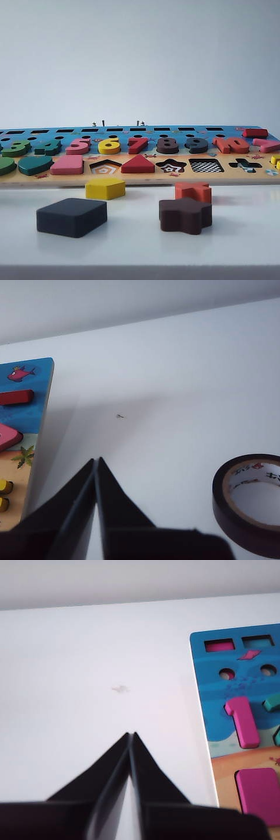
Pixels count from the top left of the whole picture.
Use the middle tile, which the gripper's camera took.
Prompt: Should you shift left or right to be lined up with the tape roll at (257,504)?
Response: right

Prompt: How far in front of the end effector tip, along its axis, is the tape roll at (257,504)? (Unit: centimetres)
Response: 2.0 cm

